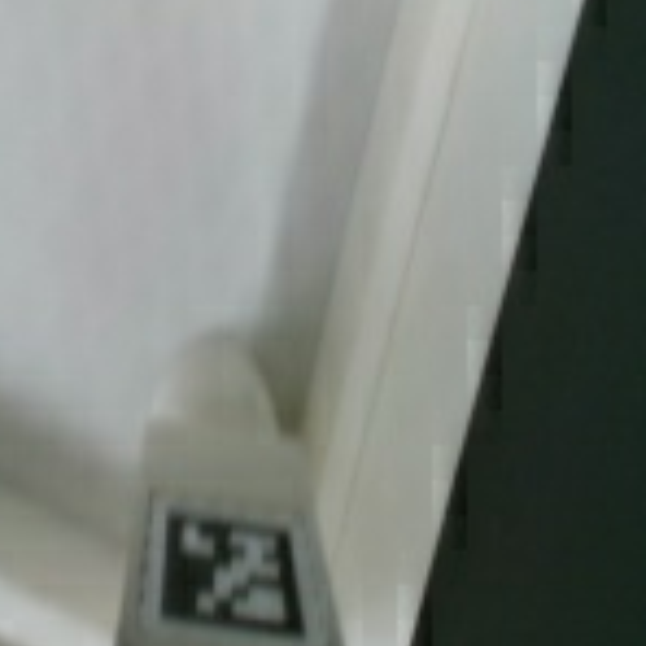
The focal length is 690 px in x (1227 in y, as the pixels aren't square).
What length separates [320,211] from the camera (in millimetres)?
163

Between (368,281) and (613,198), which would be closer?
(368,281)

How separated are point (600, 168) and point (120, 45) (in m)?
0.116

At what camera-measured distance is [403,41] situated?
15.3 centimetres

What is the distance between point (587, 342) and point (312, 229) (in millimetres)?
74

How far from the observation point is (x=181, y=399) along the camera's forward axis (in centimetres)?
14.9

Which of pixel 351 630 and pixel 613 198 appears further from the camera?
pixel 613 198

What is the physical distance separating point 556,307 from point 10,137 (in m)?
0.133

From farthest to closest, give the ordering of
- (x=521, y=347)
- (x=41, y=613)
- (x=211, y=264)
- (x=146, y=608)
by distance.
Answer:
1. (x=521, y=347)
2. (x=211, y=264)
3. (x=41, y=613)
4. (x=146, y=608)

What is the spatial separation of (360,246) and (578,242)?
6.2 centimetres

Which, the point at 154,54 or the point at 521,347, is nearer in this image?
the point at 154,54

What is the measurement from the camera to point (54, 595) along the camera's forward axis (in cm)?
13.7

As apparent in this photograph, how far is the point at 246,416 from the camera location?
5.88 inches

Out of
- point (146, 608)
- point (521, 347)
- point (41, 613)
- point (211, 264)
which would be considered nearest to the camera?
point (146, 608)

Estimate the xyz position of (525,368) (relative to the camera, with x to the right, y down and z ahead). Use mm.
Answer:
(52, 7, 181)

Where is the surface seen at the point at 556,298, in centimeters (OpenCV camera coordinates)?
(5.9, -0.3, 18.0)

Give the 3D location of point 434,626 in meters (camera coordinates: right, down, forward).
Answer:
(0.030, 0.046, 0.187)

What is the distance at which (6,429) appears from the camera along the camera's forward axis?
0.154 m

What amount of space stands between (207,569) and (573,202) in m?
0.117

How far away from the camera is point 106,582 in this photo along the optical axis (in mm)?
150

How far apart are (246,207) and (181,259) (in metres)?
0.017

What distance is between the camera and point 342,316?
0.154m

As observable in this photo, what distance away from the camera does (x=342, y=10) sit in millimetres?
158
